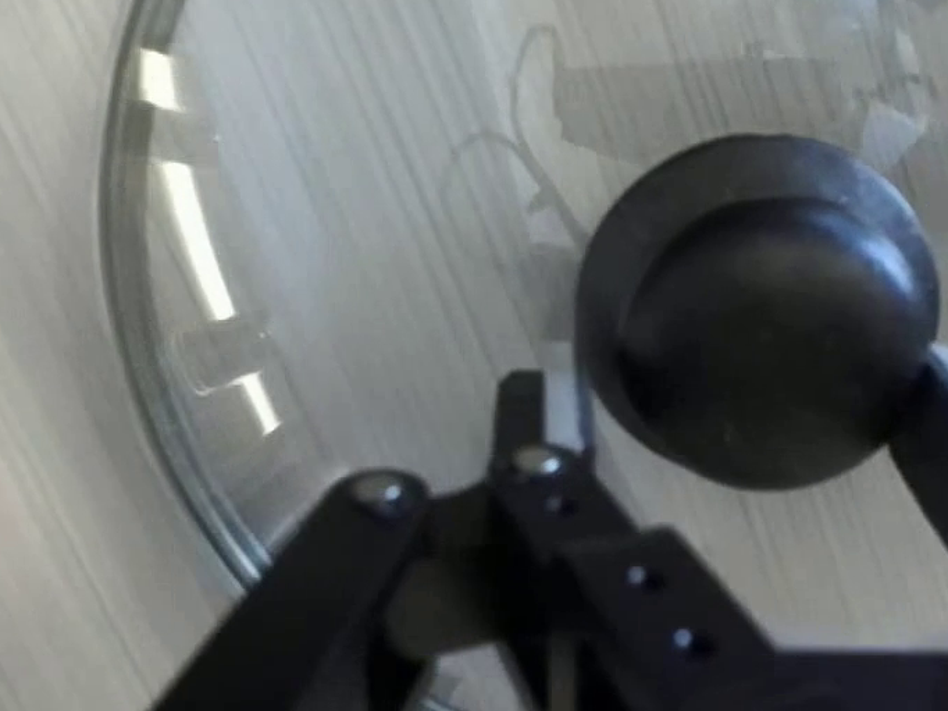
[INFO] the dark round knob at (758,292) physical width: 5.5cm
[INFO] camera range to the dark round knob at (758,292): 15.2cm
